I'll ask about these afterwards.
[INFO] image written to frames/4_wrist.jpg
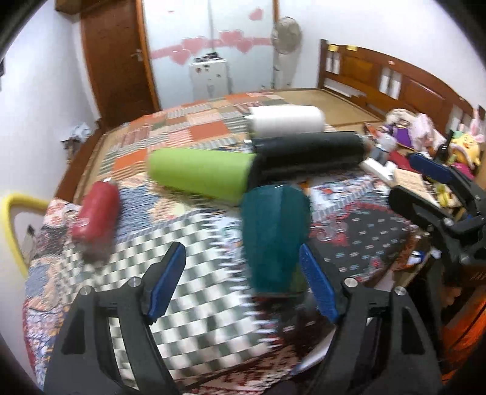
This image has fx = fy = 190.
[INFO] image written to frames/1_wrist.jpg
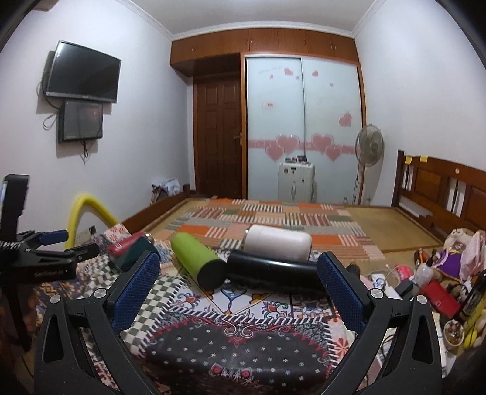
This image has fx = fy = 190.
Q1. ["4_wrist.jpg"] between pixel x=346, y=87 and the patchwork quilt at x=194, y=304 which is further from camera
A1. pixel x=346, y=87

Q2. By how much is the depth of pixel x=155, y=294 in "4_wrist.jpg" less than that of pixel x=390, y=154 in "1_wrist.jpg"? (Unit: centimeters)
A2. 127.4 centimeters

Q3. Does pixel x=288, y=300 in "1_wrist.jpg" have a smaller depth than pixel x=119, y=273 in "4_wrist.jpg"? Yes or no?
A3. no

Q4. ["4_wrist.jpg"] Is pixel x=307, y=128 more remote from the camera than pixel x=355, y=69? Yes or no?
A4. no

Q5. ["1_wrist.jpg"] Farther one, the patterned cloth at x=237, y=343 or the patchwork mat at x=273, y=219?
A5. the patchwork mat

